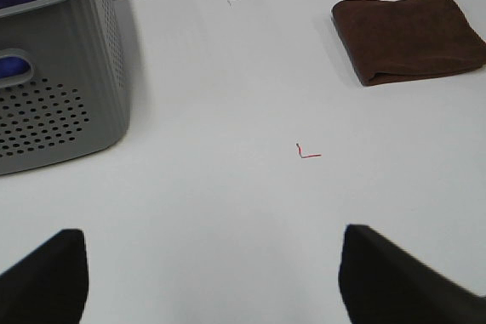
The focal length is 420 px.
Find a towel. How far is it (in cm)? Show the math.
Pixel: (414, 37)
Endpoints: (344, 44), (471, 28)
Apparent span = sqrt((471 - 344)^2 + (44 - 28)^2) = 128 px
True span: about 16.5 cm
Distance from the camera = focal length * true span / apparent span = 420 * 16.5 / 128 = 54.1 cm
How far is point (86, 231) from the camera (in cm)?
40.5
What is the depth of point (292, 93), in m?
0.518
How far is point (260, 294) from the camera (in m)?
0.359
